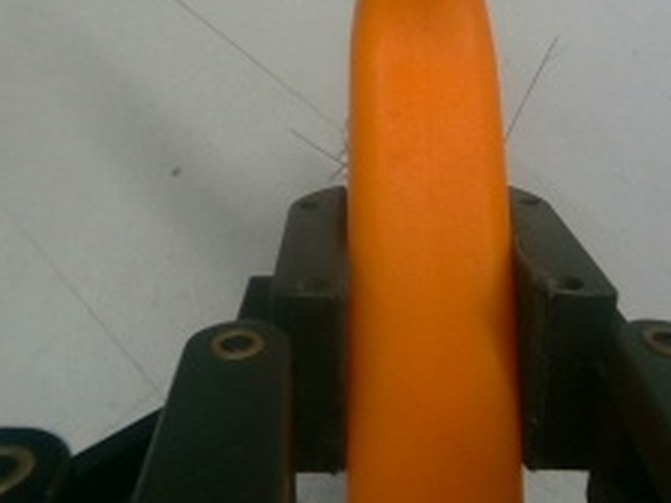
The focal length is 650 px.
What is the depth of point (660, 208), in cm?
19.7
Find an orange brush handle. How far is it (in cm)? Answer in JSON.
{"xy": [432, 390], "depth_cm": 7.9}
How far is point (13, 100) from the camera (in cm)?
21.8
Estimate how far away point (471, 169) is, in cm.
8.9
